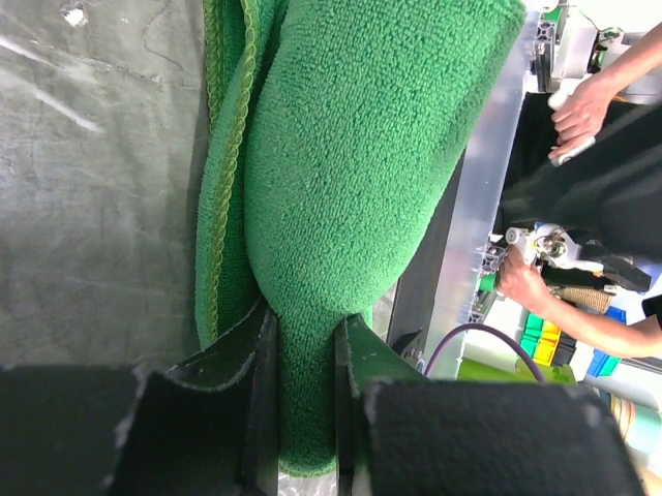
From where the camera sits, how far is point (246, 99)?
10.6cm

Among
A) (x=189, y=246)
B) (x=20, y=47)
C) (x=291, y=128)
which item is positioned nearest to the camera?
(x=20, y=47)

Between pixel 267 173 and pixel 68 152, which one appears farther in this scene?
pixel 267 173

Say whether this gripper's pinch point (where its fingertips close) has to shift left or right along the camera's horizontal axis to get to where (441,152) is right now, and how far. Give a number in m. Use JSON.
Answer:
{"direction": "right", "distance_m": 0.035}

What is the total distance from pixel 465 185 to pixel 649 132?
319 millimetres

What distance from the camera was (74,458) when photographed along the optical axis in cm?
3.0

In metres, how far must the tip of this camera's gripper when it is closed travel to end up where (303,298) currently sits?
0.037

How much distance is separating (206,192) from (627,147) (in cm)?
13.8

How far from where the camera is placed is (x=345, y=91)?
0.098m

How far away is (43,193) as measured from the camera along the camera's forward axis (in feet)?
0.275

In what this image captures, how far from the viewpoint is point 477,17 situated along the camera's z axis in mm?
93

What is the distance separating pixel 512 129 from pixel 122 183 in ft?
2.440

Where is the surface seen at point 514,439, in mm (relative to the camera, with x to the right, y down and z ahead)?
(14, 15, 31)

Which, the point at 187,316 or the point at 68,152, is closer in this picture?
the point at 68,152

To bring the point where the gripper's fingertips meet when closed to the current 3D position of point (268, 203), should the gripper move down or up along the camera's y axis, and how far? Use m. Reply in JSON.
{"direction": "up", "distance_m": 0.030}

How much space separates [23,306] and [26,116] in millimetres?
39

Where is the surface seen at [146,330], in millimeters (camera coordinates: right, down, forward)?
(-53, 23, 116)

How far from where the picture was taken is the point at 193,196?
0.393ft

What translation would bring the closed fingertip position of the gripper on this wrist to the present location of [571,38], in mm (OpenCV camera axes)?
(536, -482, 727)

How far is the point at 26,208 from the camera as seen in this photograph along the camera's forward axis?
8.2 cm

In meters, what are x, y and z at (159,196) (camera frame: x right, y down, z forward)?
(-0.046, -0.015, 0.109)

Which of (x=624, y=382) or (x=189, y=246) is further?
(x=624, y=382)

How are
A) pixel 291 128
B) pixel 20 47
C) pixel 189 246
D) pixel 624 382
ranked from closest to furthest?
pixel 20 47
pixel 291 128
pixel 189 246
pixel 624 382

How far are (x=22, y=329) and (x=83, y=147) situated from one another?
0.042 meters

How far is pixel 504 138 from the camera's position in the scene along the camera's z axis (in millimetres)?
645

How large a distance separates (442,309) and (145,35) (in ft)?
1.534

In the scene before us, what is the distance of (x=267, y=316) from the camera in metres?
0.111
